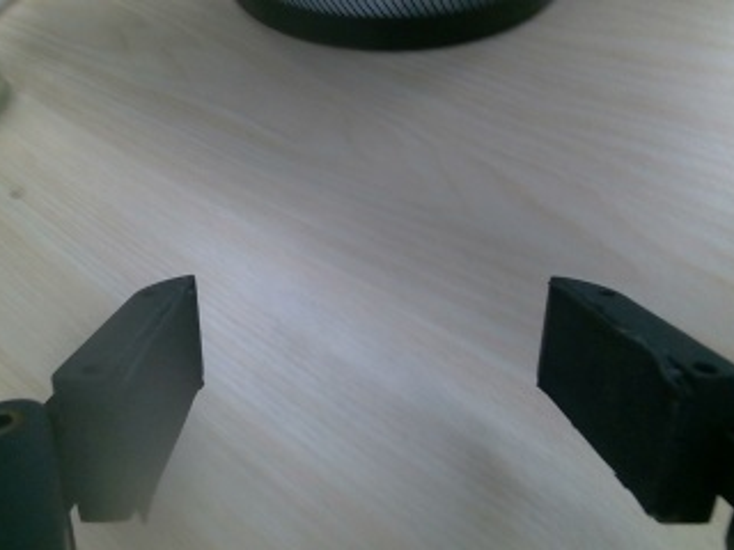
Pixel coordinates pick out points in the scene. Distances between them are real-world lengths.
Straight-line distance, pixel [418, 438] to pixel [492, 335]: 39 mm.
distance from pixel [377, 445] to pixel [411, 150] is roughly 112 mm
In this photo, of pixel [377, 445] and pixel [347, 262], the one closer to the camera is pixel [377, 445].
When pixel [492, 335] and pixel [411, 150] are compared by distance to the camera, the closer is pixel [492, 335].
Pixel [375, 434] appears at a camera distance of 137 mm.
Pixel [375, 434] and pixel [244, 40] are 194 mm apart.
